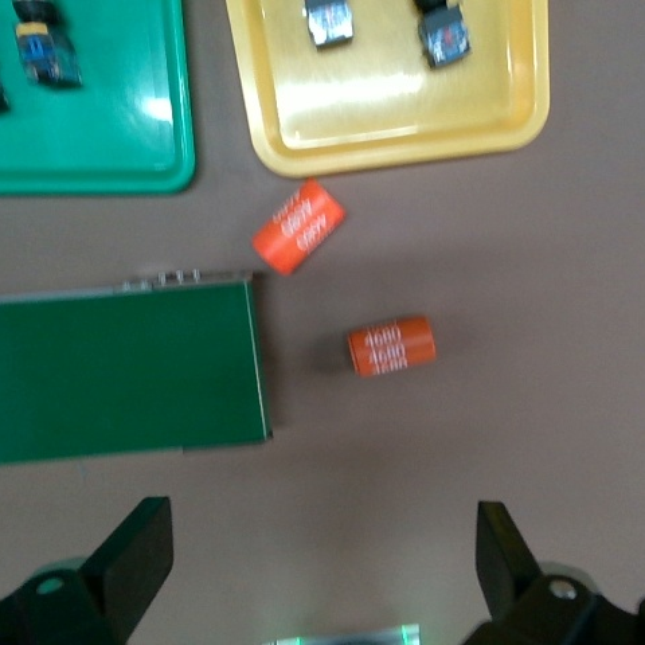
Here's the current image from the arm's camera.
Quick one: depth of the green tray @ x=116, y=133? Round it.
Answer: I'd estimate 46 centimeters.
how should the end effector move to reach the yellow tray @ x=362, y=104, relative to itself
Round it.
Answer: Roughly 1 centimeter to the right, 22 centimeters up and 34 centimeters forward.
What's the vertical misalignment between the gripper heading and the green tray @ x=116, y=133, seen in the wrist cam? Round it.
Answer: About 20 centimeters up.
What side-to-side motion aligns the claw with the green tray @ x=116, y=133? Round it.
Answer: It comes to 21 centimeters to the left.
